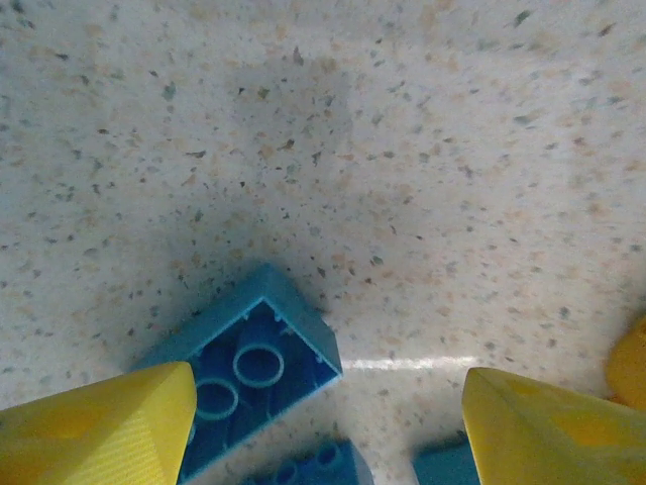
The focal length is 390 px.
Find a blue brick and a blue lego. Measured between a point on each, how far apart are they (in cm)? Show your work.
Blue brick: pixel (260, 351), depth: about 10.8 cm
Blue lego: pixel (337, 464), depth: about 13.3 cm
Offset across the image: about 5.1 cm
Depth offset = 13.3 - 10.8 = 2.5 cm
Total distance = sqrt(offset across the image^2 + depth offset^2) = sqrt(5.1^2 + 2.5^2) = 5.7 cm
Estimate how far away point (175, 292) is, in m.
0.117
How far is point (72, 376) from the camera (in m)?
0.124
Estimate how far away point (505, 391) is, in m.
0.075
